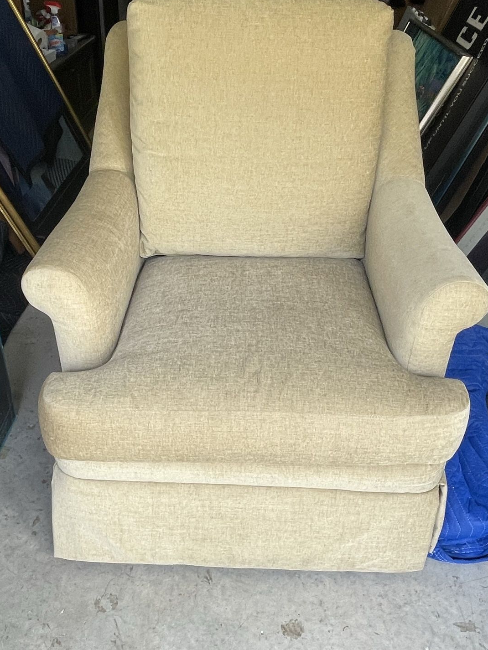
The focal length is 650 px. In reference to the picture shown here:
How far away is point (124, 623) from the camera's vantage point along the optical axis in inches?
48.7

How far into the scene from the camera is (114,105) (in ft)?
5.17

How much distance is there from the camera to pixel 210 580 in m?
1.33

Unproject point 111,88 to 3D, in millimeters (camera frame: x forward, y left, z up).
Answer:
(1579, 326, 582)

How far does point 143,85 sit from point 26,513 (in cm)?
98

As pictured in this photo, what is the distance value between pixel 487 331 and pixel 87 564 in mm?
1089

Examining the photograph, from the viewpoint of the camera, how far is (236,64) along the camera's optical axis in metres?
1.40

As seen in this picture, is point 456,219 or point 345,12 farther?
point 456,219

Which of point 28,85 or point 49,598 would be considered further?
point 28,85

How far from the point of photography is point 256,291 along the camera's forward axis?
1380mm

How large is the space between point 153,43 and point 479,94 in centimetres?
134

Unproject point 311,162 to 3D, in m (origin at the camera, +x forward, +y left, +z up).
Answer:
(1.47, -0.15, 0.37)

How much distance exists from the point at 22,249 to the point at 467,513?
160 cm

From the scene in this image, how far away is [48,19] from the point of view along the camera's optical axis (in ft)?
9.77

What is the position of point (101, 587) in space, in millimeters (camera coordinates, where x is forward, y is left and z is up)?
(1299, 283, -521)

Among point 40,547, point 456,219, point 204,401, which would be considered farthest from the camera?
point 456,219

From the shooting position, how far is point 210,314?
4.24ft

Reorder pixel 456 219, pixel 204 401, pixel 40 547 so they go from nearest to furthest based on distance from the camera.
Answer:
pixel 204 401, pixel 40 547, pixel 456 219

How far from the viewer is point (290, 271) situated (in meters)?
1.47

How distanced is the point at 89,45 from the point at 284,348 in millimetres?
2754

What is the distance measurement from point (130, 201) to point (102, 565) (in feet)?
2.60

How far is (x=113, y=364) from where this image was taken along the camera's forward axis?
1178 mm
